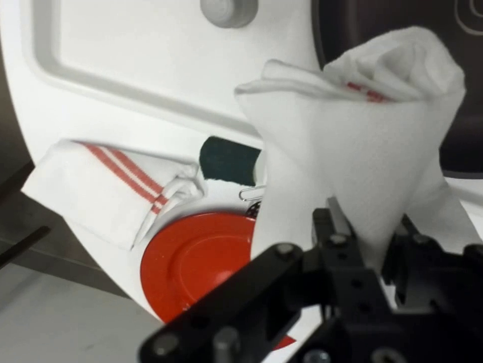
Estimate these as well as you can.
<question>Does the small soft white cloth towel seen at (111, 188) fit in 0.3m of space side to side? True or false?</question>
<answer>true</answer>
